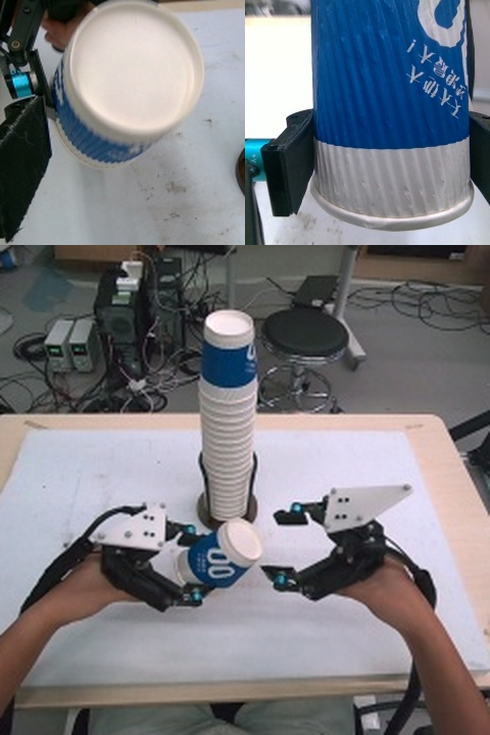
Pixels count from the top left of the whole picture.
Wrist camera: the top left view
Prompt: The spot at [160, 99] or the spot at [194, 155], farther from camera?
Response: spot at [194, 155]

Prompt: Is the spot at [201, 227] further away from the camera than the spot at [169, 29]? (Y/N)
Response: Y

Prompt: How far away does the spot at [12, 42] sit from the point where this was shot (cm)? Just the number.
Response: 17.2

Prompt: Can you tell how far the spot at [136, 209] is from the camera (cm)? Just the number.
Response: 27.6

